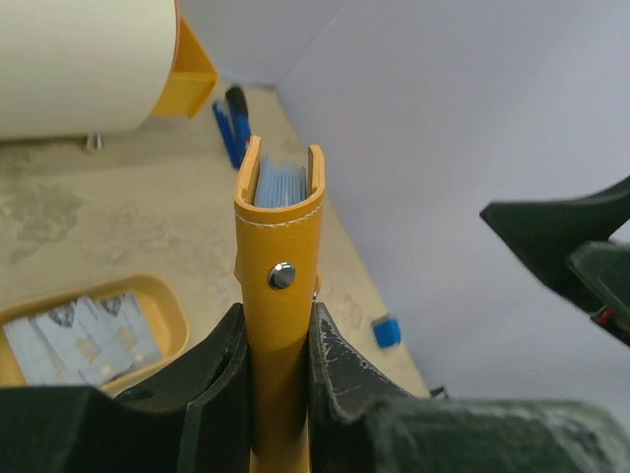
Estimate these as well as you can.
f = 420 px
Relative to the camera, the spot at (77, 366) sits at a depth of 39 centimeters.
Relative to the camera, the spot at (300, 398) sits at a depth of 12 centimeters.
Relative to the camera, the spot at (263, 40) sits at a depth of 83 centimeters.
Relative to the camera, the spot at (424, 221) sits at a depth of 77 centimeters.
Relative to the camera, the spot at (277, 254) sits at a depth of 9 centimeters.
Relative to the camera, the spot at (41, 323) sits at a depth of 39 centimeters.
